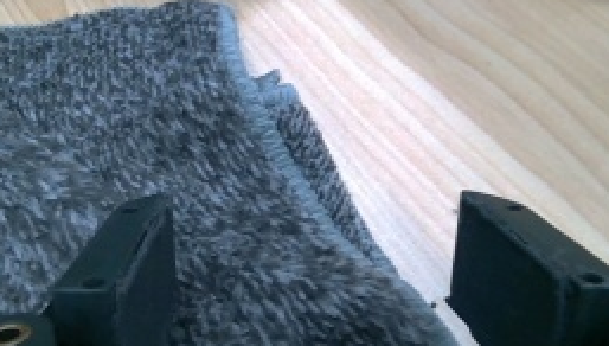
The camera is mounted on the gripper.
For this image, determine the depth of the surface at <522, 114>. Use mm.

About 178 mm from the camera.

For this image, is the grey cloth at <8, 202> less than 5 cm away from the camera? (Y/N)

N

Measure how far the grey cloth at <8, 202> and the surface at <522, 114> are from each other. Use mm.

That's roughly 156 mm.

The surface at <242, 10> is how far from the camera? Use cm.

Its depth is about 18.2 cm.

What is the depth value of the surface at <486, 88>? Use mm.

Looks like 181 mm.

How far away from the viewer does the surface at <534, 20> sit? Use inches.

The camera is 8.0 in from the surface at <534, 20>.

